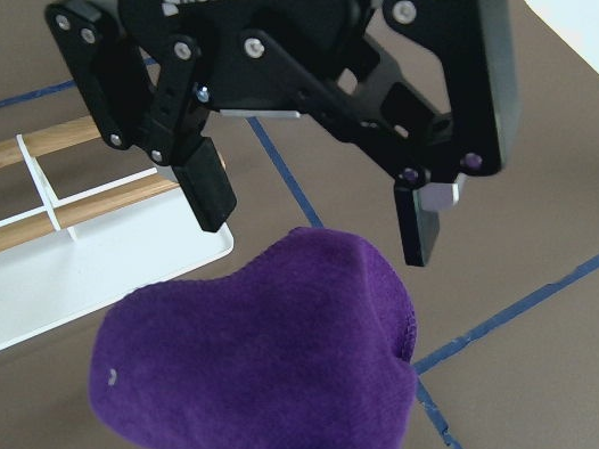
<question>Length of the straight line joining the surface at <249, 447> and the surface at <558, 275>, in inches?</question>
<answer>It comes to 16.4 in.</answer>
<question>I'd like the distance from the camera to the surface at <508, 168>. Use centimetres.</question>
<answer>The depth is 54.4 cm.</answer>
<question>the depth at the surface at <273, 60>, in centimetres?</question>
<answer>14.2 cm from the camera.</answer>
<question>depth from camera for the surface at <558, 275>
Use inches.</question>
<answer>Roughly 19.2 in from the viewpoint.</answer>
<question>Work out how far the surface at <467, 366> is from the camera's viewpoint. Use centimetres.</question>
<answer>The camera is 43.6 cm from the surface at <467, 366>.</answer>
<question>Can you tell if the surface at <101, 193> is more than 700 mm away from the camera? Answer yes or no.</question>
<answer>no</answer>
